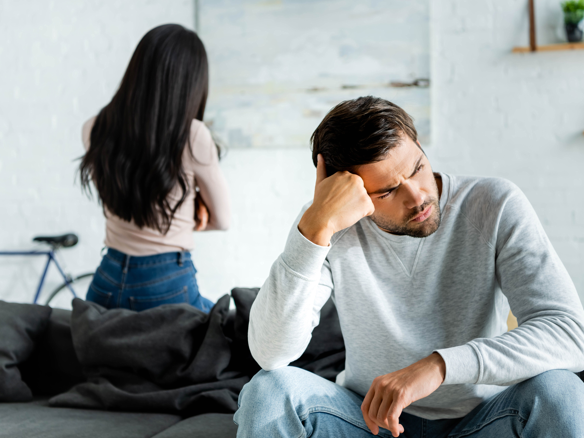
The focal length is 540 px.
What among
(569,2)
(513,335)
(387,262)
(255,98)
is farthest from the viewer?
(255,98)

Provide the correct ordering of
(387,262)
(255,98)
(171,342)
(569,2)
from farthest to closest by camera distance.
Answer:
(255,98) → (569,2) → (171,342) → (387,262)

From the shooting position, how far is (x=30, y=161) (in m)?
3.31

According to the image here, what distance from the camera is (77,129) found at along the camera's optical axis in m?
3.26

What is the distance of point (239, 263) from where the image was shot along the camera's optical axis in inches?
121

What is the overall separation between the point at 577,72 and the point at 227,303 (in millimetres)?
2068

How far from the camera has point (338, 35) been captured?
111 inches

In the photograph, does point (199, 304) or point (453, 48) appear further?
point (453, 48)

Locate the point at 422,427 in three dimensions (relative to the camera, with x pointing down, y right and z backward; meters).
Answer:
(0.47, 0.29, -1.21)

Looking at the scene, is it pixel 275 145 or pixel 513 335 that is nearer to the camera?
pixel 513 335

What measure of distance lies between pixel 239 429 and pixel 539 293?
2.13 ft

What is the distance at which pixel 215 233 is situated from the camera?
123 inches

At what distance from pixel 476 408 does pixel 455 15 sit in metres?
2.17

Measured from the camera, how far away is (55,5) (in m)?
3.22

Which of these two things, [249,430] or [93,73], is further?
[93,73]

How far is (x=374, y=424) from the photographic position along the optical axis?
1.02m

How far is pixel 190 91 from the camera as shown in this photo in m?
1.75

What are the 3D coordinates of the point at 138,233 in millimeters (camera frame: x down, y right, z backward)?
(46, -494, -1750)

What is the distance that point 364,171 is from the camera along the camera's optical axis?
47.0 inches

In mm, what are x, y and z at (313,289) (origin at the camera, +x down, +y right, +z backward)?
(145, 45, -1121)

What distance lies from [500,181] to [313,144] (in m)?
0.44

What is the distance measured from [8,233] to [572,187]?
10.5 feet

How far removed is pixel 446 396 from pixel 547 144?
1.92m
